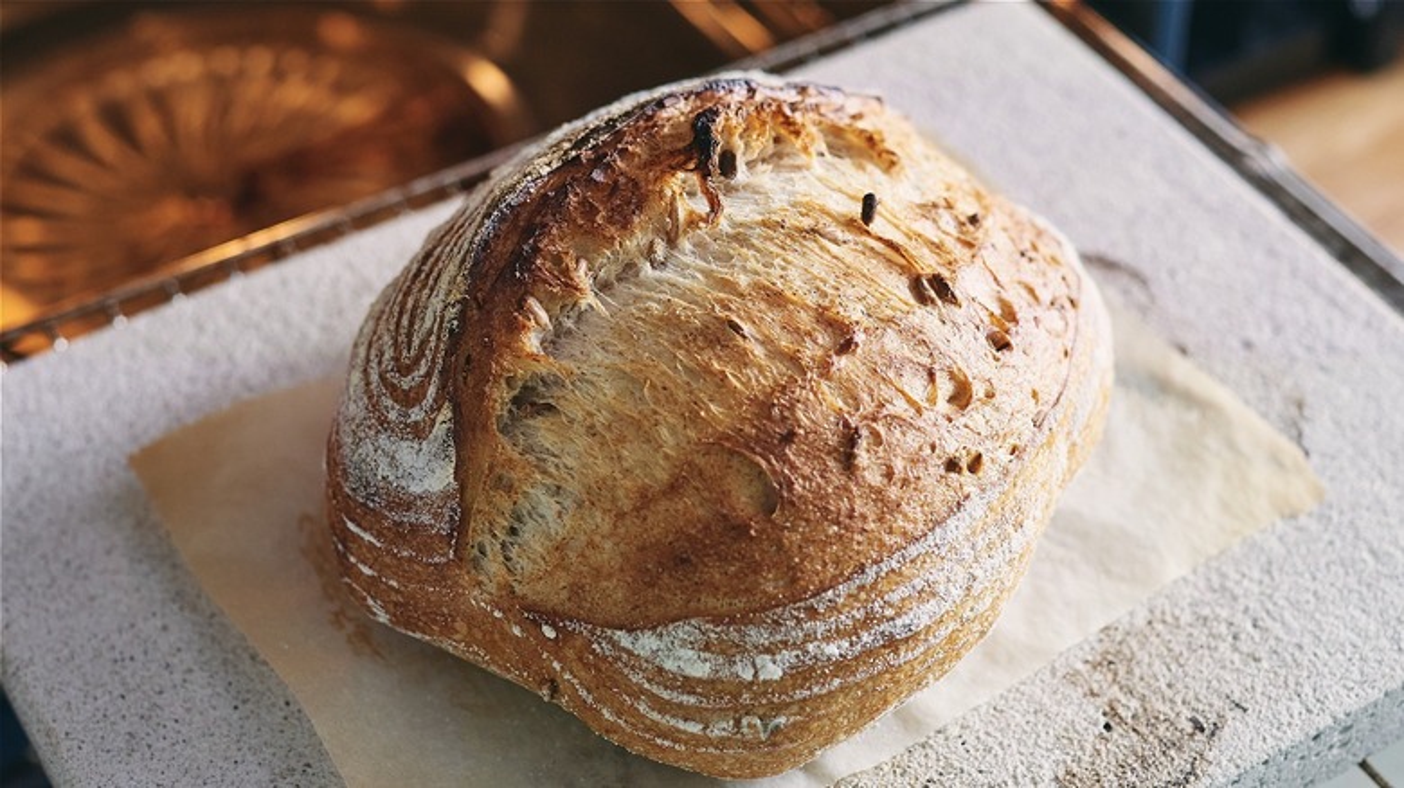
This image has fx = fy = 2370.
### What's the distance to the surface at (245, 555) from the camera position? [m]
Around 0.743 metres.

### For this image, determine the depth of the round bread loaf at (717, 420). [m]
The camera is 0.650 metres from the round bread loaf at (717, 420).

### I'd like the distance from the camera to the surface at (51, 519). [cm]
The camera is 76.5 centimetres from the surface at (51, 519).

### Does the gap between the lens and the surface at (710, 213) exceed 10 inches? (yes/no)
Yes

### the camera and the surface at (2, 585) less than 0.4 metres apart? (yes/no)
No

